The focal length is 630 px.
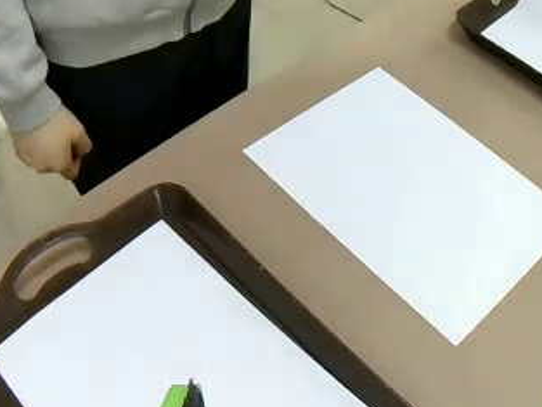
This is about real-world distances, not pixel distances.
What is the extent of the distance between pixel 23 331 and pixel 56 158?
251 mm

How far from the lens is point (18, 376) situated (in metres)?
0.51

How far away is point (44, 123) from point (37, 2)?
139mm

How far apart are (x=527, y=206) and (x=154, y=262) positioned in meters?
0.38

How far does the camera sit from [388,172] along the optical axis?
64.4 cm

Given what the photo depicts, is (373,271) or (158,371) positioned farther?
(373,271)

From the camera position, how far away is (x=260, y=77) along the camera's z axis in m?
2.06

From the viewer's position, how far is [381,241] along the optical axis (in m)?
0.59

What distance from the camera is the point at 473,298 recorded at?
1.827 ft

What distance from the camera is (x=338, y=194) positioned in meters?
0.63

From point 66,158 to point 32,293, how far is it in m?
0.22

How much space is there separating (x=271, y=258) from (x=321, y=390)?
0.449ft

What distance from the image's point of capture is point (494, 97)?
2.338 feet

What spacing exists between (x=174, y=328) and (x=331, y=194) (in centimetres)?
20.9

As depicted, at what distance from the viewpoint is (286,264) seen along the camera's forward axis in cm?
57.9

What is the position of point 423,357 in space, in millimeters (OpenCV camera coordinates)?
(131, 135, 524)

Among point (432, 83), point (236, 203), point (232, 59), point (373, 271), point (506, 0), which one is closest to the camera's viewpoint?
point (373, 271)

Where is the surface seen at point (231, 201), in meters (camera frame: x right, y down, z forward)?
(-0.040, -0.002, 0.621)

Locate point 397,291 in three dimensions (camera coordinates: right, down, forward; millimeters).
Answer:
(115, 81, 562)

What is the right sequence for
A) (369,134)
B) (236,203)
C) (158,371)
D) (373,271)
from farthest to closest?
(369,134) > (236,203) > (373,271) > (158,371)

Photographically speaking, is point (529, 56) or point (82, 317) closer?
point (82, 317)

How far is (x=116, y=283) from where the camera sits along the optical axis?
561 millimetres

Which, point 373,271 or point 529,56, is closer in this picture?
point 373,271
